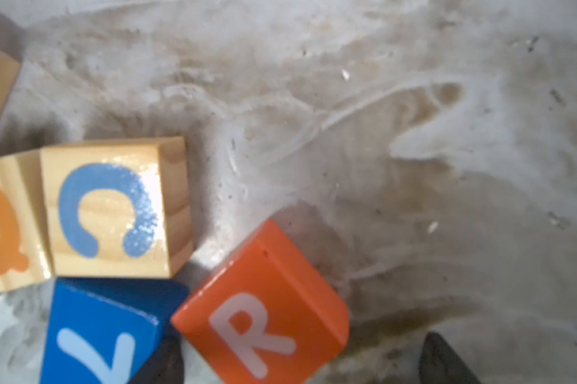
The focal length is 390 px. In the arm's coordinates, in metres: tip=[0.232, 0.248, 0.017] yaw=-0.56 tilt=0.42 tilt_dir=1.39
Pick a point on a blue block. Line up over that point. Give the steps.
Blue block: at (109, 316)
Spot straight below the gripper: (304, 355)
Gap right in the picture ≈ -0.045 m
Gap up in the picture ≈ 0.011 m
Picture right, in the arm's axes = (cos(yaw), sin(yaw)) = (cos(-0.56), sin(-0.56)) = (0.847, -0.531)
Picture up, in the arm's axes = (-sin(yaw), cos(yaw)) = (0.531, 0.847)
Move = gap right × picture right + gap up × picture up = -0.045 × (0.847, -0.531) + 0.011 × (0.531, 0.847) = (-0.032, 0.033) m
New position = tip + move = (0.232, 0.248) + (-0.032, 0.033) = (0.200, 0.281) m
Length of the move = √((-0.032)² + 0.033²) = 0.046 m
Lined up already (within 0.02 m)? 0.046 ≥ 0.02, so no
